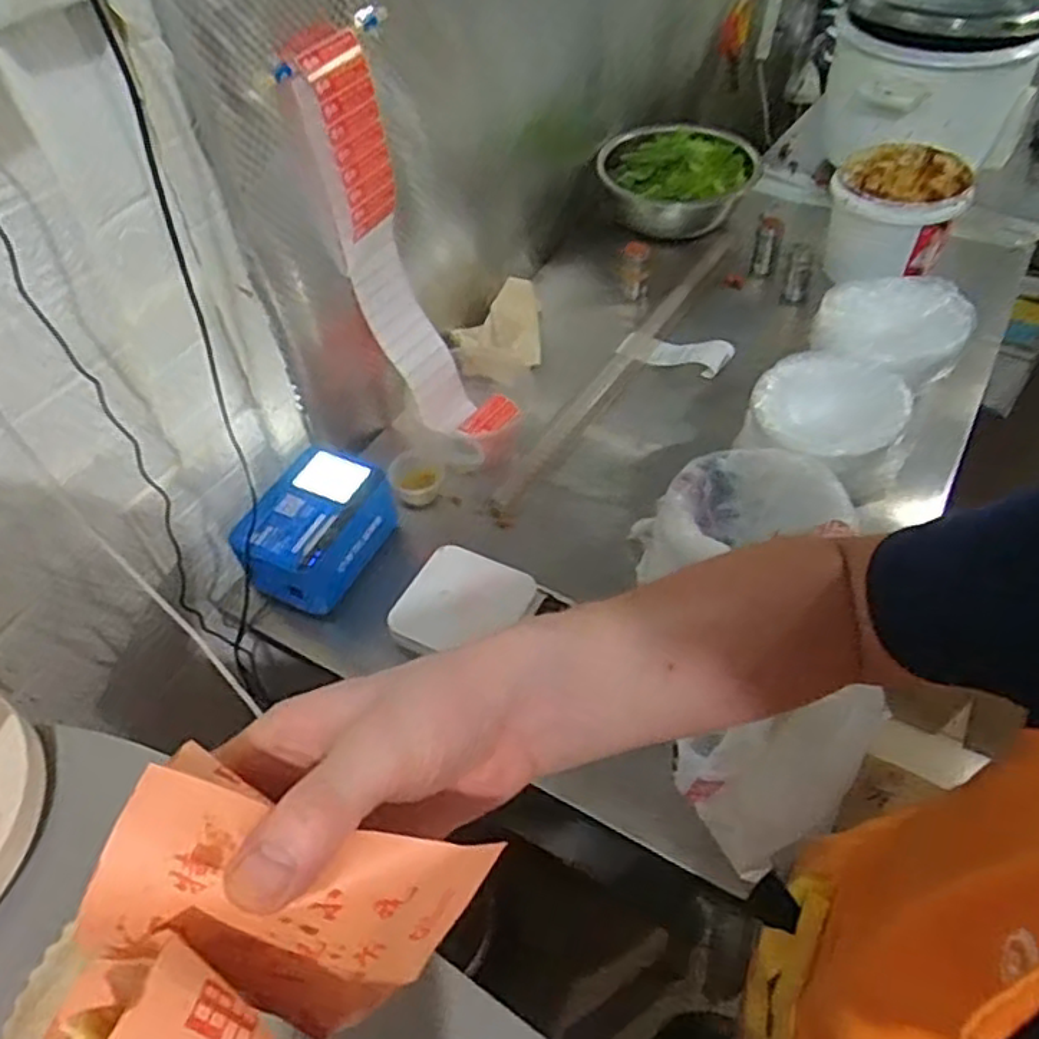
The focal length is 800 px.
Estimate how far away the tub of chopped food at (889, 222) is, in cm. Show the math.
Opposite edges: (829, 195), (972, 195)
Actual span: about 18.9 cm
Span in the image = 972 - 829 = 143 px
Distance from the camera = focal length * actual span / span in the image = 800 * 18.9 / 143 = 105.7 cm
